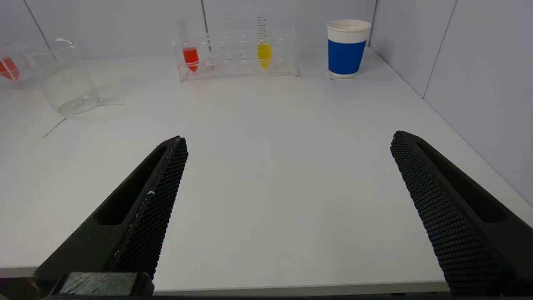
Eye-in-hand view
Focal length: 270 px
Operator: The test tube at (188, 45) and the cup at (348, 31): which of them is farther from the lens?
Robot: test tube
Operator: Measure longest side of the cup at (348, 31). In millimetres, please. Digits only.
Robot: 109
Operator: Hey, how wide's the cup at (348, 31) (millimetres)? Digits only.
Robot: 63
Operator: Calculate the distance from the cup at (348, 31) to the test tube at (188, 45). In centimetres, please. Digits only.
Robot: 30.8
